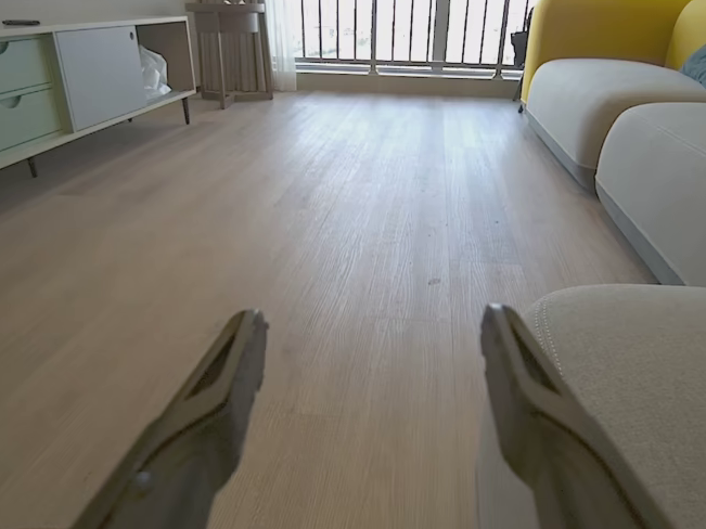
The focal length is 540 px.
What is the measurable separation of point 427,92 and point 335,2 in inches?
33.20

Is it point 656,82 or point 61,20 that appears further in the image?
point 61,20

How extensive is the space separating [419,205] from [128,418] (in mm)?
1078

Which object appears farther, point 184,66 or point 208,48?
point 208,48

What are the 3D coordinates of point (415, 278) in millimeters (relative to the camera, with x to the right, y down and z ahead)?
(150, 33, 1273)

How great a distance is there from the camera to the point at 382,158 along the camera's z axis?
7.001 ft

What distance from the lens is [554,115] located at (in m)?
2.054

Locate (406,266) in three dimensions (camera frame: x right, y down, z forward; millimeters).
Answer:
(132, 5, 1325)

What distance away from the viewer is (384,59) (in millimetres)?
3586

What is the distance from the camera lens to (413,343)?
1.038 m

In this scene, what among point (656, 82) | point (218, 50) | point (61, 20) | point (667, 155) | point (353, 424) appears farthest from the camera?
point (218, 50)

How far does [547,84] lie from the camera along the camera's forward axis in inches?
88.37

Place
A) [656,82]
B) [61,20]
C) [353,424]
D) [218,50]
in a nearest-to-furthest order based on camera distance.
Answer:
[353,424] < [656,82] < [61,20] < [218,50]

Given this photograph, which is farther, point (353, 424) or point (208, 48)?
point (208, 48)

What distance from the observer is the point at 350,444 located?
81.2 cm

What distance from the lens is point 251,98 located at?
3266 mm

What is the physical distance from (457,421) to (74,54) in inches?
65.02

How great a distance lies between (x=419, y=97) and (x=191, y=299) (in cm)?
254.4

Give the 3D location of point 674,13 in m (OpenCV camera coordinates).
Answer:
(1.429, -1.114, 2.286)

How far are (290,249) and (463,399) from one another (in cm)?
66.4

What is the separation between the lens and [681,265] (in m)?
1.045

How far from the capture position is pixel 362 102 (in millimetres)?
3189

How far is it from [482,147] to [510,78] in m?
1.324
